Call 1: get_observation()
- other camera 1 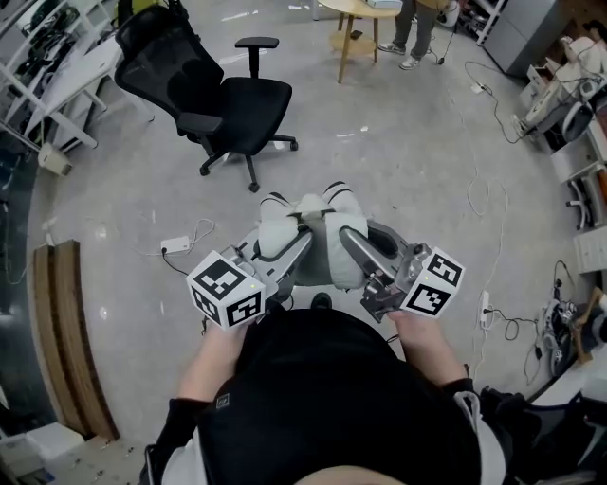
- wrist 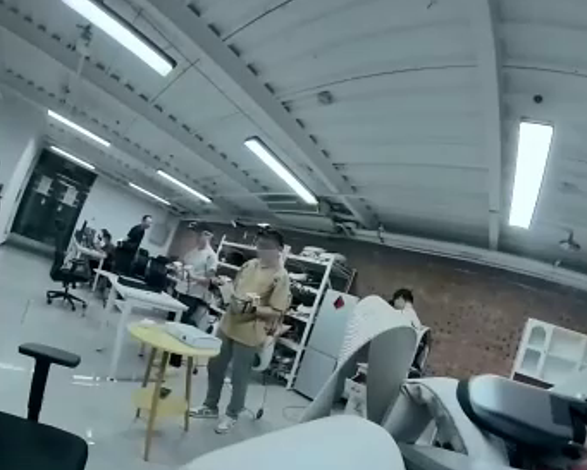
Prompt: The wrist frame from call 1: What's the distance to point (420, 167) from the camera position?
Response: roughly 2.62 metres

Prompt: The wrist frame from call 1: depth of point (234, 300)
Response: roughly 2.05 metres

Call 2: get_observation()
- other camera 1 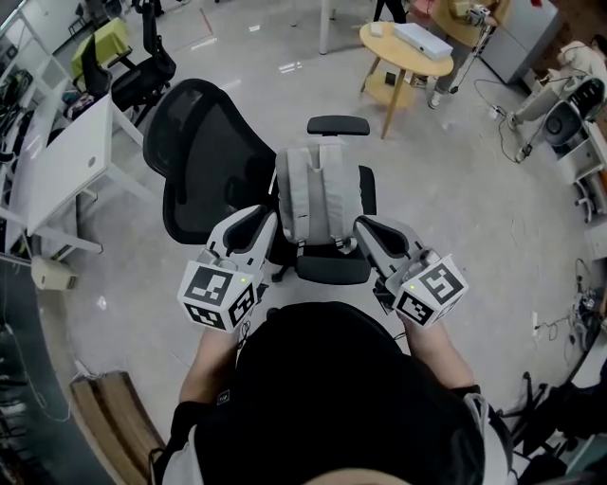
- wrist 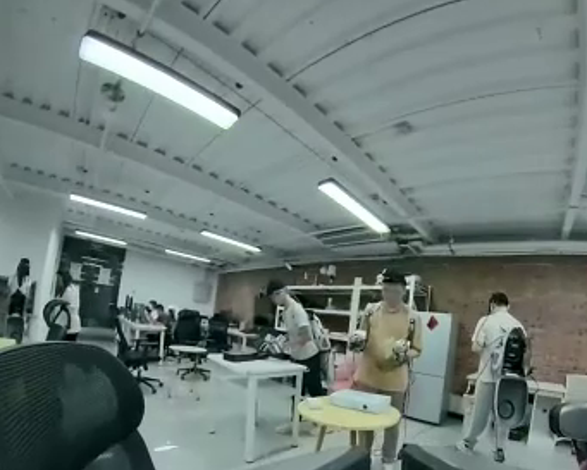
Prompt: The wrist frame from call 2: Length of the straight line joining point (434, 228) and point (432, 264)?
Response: roughly 0.61 metres

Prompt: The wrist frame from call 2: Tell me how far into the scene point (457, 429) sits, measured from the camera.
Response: roughly 2.20 metres

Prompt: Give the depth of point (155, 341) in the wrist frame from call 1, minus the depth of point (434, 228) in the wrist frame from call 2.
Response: -2.38 metres

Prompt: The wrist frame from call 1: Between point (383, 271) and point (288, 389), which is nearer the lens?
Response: point (288, 389)

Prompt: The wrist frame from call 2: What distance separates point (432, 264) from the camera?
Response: roughly 3.88 metres

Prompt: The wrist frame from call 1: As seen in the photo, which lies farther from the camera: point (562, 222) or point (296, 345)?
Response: point (296, 345)

